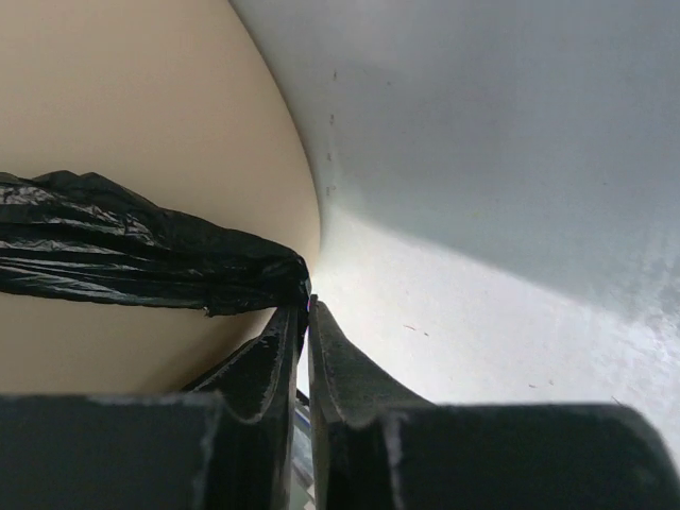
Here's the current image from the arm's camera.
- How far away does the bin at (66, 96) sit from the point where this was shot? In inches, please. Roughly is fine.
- around 4 inches
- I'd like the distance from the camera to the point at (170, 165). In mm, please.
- around 113 millimetres
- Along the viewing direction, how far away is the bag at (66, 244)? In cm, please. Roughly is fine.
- around 9 centimetres
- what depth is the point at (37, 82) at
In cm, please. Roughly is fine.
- around 9 centimetres
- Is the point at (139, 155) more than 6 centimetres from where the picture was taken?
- yes
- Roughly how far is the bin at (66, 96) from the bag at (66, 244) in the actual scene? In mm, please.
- around 32 millimetres
